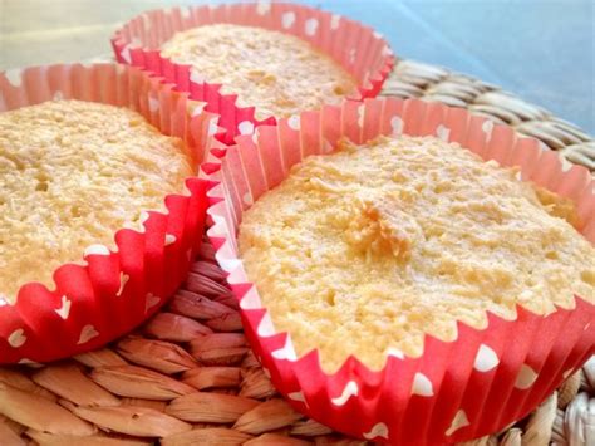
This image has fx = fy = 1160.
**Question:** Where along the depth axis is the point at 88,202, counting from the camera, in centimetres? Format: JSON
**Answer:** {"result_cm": 28.2}

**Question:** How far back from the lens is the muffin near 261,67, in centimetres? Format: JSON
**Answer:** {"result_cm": 35.4}

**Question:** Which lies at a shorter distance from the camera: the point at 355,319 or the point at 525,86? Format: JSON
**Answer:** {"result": "point at 355,319"}

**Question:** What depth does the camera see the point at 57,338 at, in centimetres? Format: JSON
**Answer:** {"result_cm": 27.0}

